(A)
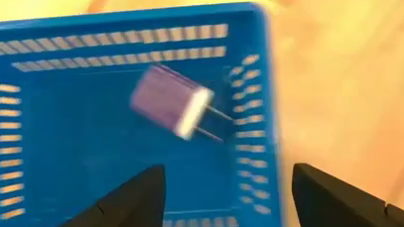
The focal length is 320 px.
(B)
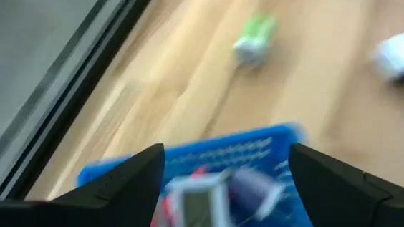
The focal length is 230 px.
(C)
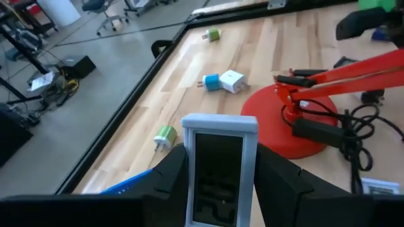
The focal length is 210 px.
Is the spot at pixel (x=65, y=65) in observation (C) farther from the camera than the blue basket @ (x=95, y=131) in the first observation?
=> Yes
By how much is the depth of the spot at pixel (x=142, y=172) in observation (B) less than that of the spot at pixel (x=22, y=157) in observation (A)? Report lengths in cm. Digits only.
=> 10.8
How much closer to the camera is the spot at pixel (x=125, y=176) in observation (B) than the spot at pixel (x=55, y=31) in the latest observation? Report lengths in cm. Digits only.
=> 499.3
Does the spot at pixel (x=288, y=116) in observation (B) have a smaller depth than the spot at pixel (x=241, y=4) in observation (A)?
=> No
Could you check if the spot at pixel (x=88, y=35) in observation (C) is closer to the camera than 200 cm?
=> No
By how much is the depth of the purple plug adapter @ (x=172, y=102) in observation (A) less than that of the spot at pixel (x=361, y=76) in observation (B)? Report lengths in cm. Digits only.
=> 3.2
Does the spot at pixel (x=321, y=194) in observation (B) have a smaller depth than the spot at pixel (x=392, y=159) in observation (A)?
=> Yes
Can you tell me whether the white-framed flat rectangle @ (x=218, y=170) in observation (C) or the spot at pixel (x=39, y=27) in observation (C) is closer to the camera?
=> white-framed flat rectangle @ (x=218, y=170) in observation (C)
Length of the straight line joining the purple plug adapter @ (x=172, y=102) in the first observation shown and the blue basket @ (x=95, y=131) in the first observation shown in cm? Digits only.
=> 5.6
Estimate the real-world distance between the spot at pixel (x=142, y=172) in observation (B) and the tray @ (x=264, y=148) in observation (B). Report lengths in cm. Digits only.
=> 10.7
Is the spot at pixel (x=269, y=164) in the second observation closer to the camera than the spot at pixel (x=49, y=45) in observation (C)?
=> Yes
